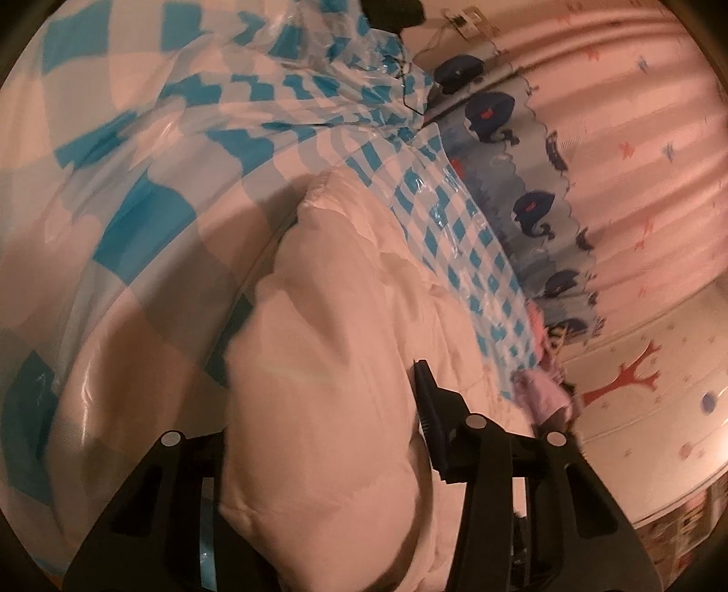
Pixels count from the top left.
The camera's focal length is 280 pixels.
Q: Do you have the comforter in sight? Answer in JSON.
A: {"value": true}
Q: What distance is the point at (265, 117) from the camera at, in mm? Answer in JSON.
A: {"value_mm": 221}
